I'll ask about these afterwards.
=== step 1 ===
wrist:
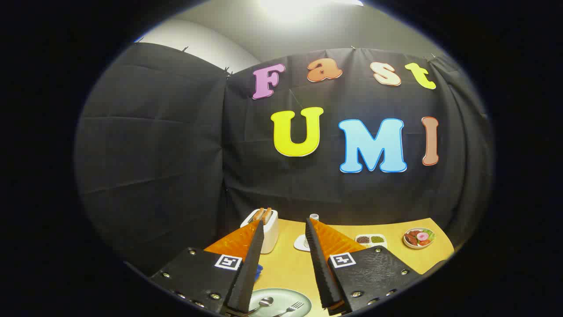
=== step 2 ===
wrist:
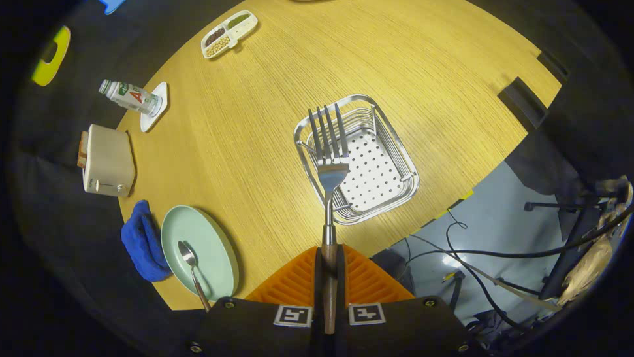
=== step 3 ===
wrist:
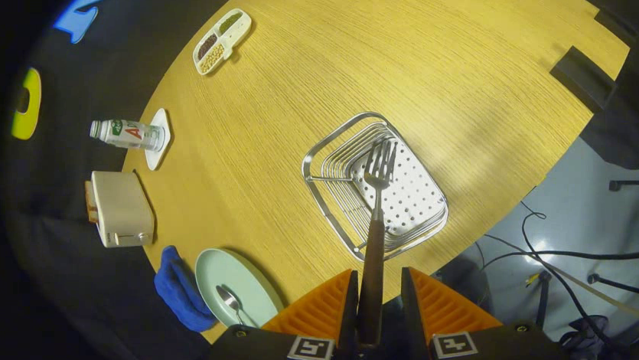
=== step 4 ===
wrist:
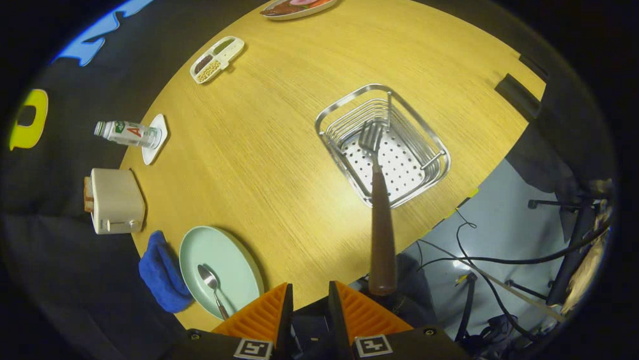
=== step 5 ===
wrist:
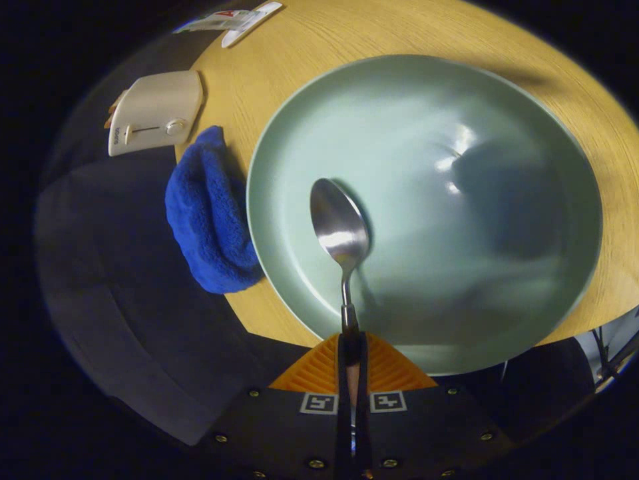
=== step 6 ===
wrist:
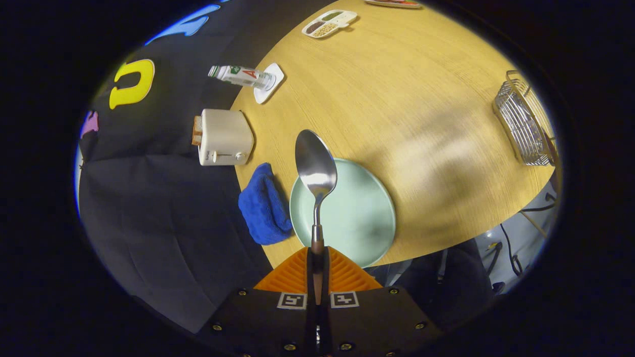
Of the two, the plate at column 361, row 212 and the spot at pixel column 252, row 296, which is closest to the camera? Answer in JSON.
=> {"value": "spot at pixel column 252, row 296"}
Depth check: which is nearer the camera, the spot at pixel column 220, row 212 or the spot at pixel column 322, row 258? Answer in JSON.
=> {"value": "spot at pixel column 322, row 258"}
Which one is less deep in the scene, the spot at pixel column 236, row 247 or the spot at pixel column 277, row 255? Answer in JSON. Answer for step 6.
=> {"value": "spot at pixel column 277, row 255"}
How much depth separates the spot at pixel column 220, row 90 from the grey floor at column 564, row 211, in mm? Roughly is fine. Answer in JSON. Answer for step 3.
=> {"value_mm": 159}
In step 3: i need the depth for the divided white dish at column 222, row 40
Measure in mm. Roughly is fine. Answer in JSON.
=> {"value_mm": 417}
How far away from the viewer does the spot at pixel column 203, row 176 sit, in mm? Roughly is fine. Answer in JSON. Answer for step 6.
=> {"value_mm": 808}
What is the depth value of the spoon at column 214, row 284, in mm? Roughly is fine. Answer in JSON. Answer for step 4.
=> {"value_mm": 285}
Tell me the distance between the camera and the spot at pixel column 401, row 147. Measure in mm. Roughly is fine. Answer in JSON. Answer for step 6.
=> {"value_mm": 189}
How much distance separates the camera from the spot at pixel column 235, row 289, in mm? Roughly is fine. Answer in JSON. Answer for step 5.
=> {"value_mm": 203}
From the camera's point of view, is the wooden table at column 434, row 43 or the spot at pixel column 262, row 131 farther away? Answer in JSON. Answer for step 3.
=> {"value": "spot at pixel column 262, row 131"}
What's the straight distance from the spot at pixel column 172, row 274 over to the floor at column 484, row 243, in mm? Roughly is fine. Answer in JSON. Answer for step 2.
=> {"value_mm": 1114}
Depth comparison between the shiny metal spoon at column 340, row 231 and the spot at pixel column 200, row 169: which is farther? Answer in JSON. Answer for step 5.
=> {"value": "spot at pixel column 200, row 169"}
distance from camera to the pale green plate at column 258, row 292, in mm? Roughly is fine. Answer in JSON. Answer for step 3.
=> {"value_mm": 329}
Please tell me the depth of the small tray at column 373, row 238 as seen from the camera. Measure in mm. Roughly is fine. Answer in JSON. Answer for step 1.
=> {"value_mm": 502}
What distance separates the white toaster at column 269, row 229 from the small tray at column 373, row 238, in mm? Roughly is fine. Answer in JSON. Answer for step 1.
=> {"value_mm": 497}
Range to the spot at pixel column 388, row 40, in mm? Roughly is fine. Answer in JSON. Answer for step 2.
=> {"value_mm": 238}
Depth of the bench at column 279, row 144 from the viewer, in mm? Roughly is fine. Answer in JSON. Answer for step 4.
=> {"value_mm": 284}
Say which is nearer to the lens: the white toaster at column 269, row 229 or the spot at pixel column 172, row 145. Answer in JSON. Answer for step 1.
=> {"value": "white toaster at column 269, row 229"}
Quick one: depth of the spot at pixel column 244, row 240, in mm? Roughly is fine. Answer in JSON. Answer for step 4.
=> {"value_mm": 286}
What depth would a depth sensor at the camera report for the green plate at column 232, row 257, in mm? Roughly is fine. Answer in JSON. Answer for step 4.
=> {"value_mm": 286}
